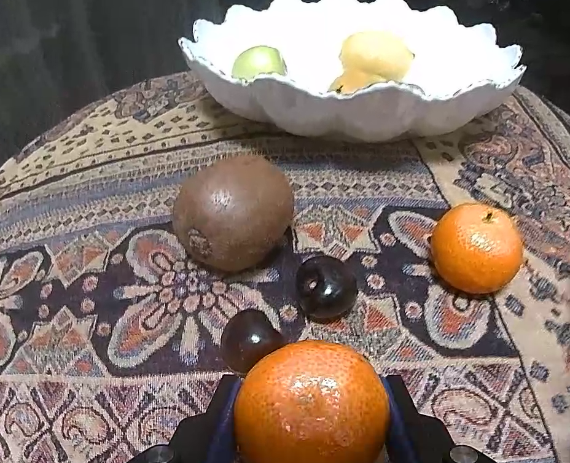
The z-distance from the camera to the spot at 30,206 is 26 cm.
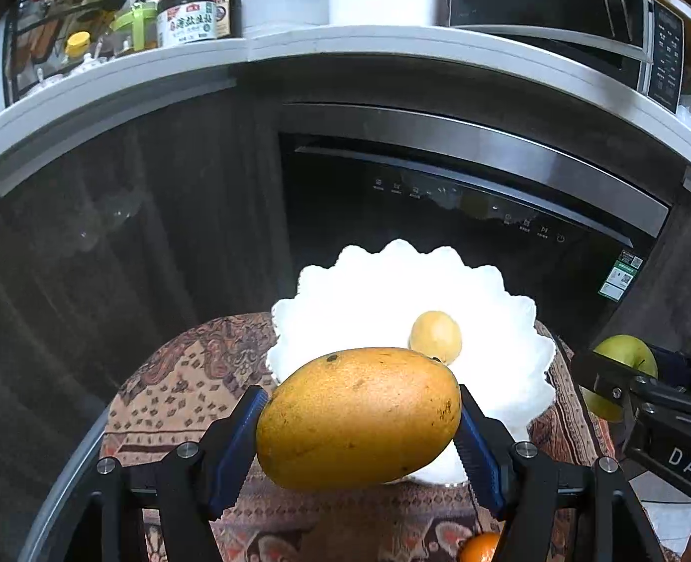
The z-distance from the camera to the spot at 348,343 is 33 cm.
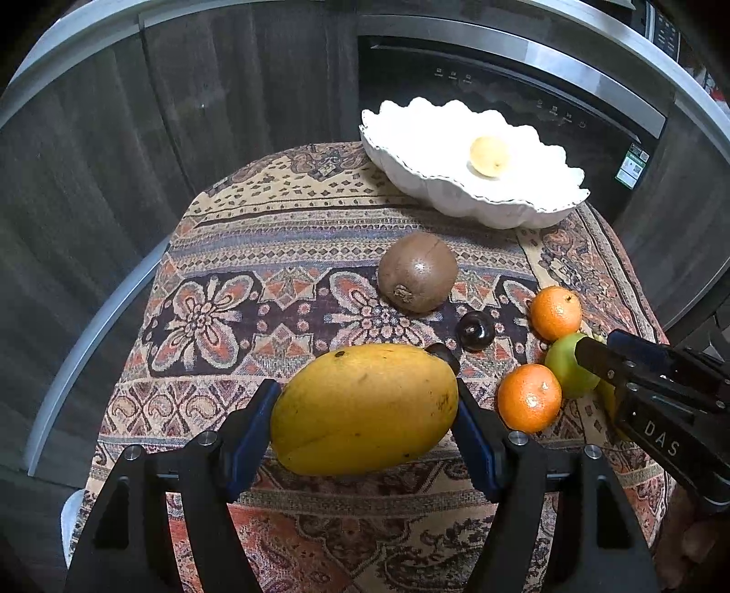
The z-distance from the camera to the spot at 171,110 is 23 cm.
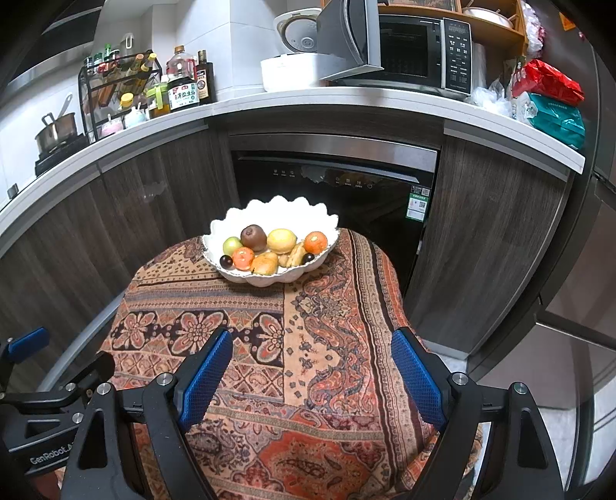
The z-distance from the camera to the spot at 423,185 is 46 cm.
